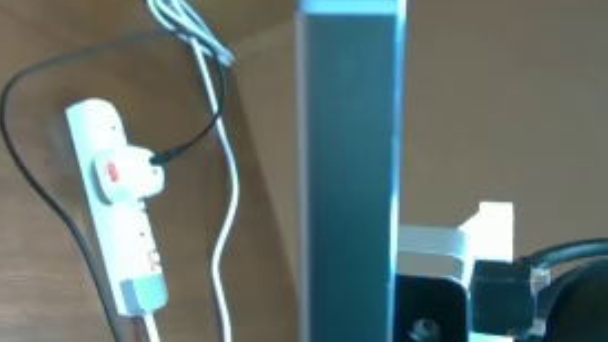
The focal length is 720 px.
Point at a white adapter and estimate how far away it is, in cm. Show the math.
Position in the image: (120, 178)
Opposite edges: (105, 102), (154, 310)
Size in the image = √((154 − 105)² + (310 − 102)²) = 214 px
Actual size ≈ 19.9 cm
Distance = focal length × actual size / size in the image = 720 × 19.9 / 214 = 67.0 cm
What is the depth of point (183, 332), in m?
0.72
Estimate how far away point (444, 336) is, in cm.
20.7
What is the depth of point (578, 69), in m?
0.95
